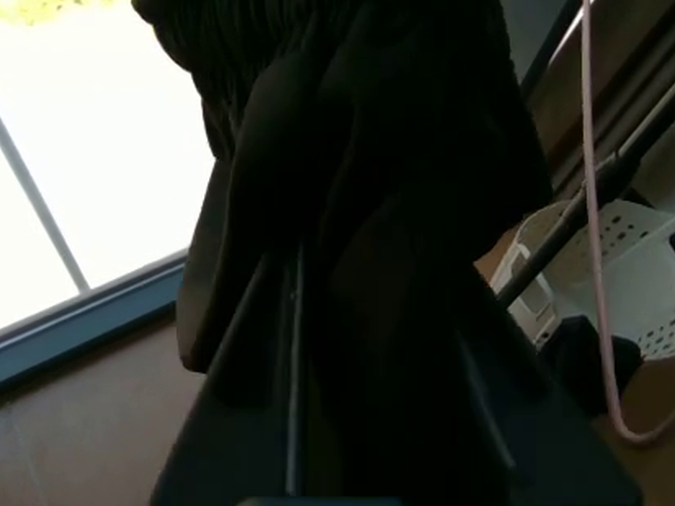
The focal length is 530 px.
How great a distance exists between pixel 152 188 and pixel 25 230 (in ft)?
0.840

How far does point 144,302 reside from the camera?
3.824 feet

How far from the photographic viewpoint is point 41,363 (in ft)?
3.485

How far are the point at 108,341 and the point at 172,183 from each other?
14.69 inches

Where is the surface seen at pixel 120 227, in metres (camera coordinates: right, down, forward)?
(-0.470, -0.054, 1.135)

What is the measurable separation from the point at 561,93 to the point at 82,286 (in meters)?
1.165

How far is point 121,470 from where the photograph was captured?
1.020 metres

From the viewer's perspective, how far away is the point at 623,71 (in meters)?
1.139

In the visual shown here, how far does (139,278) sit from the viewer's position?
1.190 meters

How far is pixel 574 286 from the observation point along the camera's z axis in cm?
136.1

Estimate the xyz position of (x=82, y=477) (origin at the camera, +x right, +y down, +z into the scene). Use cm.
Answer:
(-49.7, 43.8, 100.1)

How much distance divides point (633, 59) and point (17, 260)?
1319 millimetres

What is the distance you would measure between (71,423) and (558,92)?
1290mm

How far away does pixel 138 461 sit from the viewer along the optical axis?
1034mm

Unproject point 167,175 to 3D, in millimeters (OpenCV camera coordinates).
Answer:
(-359, -162, 1115)

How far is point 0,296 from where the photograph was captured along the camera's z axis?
3.551ft

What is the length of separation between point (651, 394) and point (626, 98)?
0.725 meters

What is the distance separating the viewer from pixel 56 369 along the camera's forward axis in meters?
1.103
